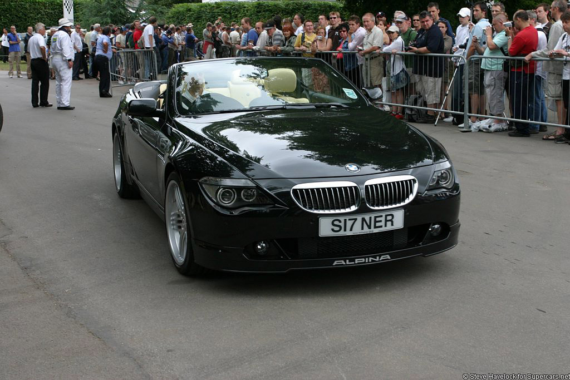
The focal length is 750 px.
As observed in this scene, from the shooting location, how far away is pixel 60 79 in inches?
684

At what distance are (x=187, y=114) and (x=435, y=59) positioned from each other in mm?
7969

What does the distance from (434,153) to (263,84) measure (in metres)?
1.85

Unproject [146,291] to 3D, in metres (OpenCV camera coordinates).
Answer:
(-0.93, 0.68, 5.03)

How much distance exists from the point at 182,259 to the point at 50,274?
3.29ft

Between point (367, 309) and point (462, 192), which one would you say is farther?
point (462, 192)

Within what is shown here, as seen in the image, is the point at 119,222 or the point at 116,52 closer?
the point at 119,222

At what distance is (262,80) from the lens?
6512 millimetres

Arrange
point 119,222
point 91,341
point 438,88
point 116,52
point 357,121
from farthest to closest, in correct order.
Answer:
point 116,52 > point 438,88 > point 119,222 > point 357,121 > point 91,341

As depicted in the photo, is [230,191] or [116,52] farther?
[116,52]

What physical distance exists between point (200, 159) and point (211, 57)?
21.1m

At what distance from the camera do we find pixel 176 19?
48656mm

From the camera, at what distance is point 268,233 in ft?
15.4

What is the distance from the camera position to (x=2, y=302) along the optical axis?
4918 millimetres

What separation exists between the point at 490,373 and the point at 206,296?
1960 mm

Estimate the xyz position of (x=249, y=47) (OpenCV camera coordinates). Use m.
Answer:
(-0.92, -3.73, 19.61)

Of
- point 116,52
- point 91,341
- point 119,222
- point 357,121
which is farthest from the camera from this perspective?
point 116,52

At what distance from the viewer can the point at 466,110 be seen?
1251cm

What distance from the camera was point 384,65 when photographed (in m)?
14.3

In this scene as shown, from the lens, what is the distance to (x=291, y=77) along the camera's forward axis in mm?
6594

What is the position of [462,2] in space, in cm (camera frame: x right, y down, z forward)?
(855, -902, 3616)

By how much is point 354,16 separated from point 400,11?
3.67 ft

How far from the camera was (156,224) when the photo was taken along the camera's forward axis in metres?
6.92
